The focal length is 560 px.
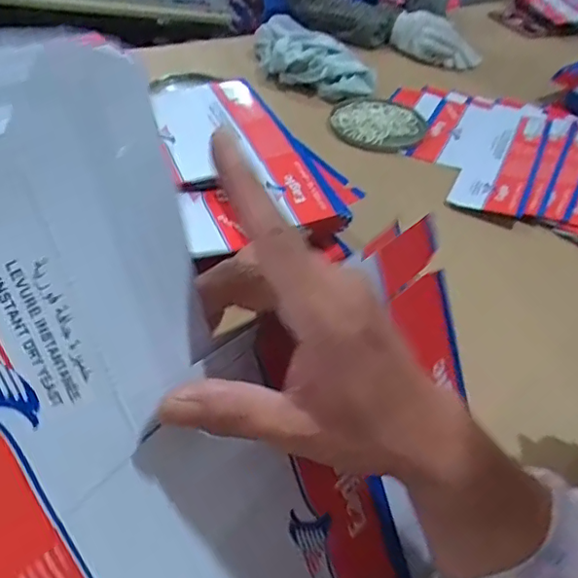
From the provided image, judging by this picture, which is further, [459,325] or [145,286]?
[459,325]

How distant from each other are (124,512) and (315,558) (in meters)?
0.136

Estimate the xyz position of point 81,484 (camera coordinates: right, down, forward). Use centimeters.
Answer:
(-6.9, 6.5, 18.7)

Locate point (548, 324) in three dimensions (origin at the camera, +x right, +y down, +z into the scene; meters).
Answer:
(0.348, 0.048, 0.758)

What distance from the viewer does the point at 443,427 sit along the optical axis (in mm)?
237

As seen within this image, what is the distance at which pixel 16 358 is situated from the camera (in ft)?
0.517

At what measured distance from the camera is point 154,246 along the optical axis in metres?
0.199

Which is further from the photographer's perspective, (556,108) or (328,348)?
(556,108)

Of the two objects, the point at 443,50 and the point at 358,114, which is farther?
the point at 443,50

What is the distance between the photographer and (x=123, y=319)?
0.611 ft

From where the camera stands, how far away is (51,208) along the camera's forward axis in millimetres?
160

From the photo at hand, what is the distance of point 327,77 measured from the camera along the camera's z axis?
3.362ft

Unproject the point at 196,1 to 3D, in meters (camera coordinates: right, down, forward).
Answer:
(-0.360, -1.114, 2.186)

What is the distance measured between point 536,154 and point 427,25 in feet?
1.421

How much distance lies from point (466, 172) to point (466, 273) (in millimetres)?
167

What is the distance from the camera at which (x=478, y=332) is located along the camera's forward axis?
84.5 centimetres

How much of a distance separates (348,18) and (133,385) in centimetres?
124.9

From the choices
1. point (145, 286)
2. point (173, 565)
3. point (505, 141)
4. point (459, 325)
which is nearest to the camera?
point (145, 286)

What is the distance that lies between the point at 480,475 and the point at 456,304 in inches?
25.65

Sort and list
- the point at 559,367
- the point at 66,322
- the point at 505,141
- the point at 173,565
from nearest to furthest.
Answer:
1. the point at 66,322
2. the point at 173,565
3. the point at 559,367
4. the point at 505,141

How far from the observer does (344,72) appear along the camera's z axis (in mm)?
1038

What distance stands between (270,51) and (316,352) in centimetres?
96.7

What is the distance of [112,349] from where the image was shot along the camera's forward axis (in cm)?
18.5
